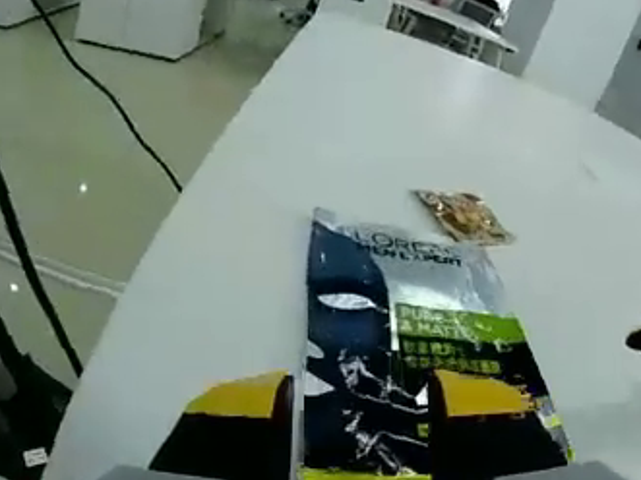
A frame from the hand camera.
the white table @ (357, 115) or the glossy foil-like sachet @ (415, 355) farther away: the white table
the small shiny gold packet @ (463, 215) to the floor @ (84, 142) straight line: 65.3 inches
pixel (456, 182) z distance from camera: 12.7 inches
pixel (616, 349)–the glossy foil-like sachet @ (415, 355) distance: 5.9 inches
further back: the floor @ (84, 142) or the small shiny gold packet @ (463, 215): the floor
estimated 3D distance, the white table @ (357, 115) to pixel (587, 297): 10.4 inches
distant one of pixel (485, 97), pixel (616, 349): pixel (485, 97)
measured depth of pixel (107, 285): 40.9 inches
